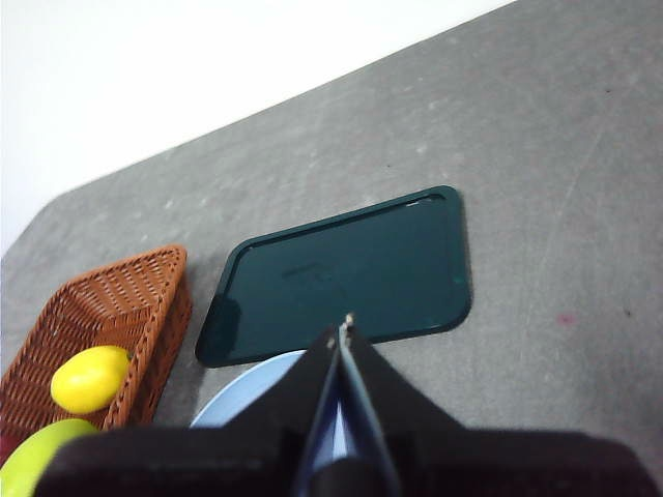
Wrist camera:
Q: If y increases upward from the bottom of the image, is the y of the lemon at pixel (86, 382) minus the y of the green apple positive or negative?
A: positive
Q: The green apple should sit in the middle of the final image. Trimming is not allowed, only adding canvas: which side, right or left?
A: left
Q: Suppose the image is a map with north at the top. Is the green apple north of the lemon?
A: no
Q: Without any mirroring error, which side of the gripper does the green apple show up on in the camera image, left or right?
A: left
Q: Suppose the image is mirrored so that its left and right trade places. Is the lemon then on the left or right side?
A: right
